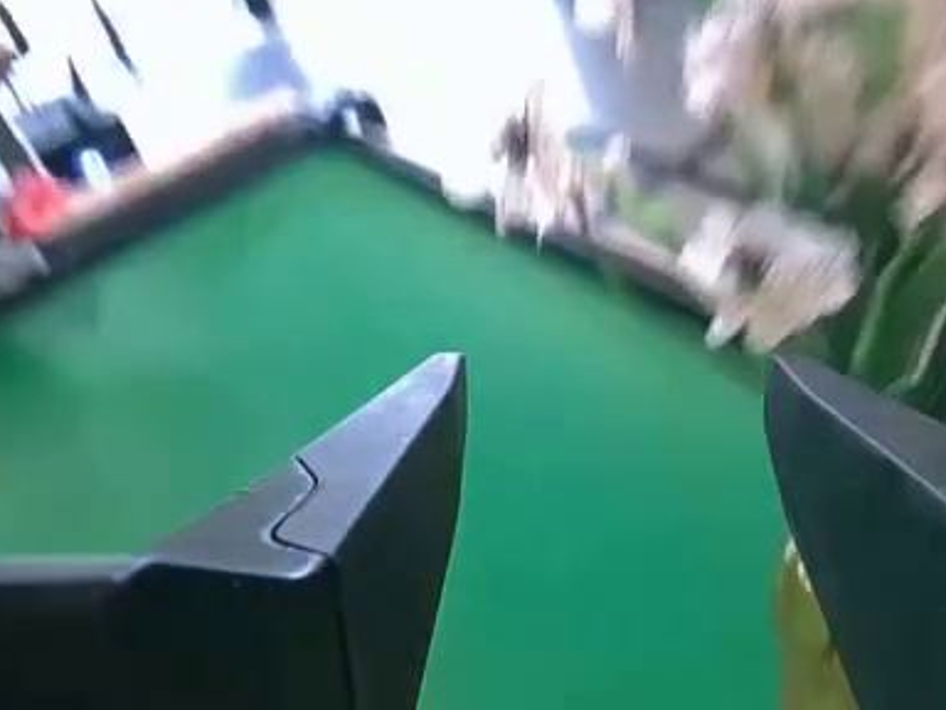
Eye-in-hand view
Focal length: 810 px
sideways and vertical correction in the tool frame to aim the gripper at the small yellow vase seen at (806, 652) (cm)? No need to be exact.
right: 7 centimetres, down: 17 centimetres
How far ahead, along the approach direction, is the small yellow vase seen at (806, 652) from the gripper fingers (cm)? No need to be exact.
approximately 12 centimetres
